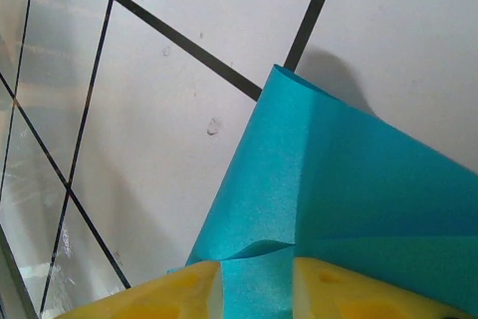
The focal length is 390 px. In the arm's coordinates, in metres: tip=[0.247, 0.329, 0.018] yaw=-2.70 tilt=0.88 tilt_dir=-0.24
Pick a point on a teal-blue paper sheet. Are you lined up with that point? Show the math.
Teal-blue paper sheet: at (325, 182)
Where the gripper would land if lowered vertically: (268, 275)
Offset right in the picture ≈ 0.016 m
Offset up in the picture ≈ 0.024 m
Picture right, in the arm's axes = (cos(yaw), sin(yaw)) = (cos(-2.70), sin(-2.70)) = (-0.904, -0.427)
Picture up, in the arm's axes = (-sin(yaw), cos(yaw)) = (0.427, -0.904)
Move = offset right × picture right + offset up × picture up = 0.016 × (-0.904, -0.427) + 0.024 × (0.427, -0.904) = (-0.004, -0.029) m
Target = tip + move = (0.247, 0.329) + (-0.004, -0.029) = (0.243, 0.300) m
Length of the move = √((-0.004)² + (-0.029)²) = 0.029 m
Lined up (within 0.02 m)? 0.029 ≥ 0.02, so no
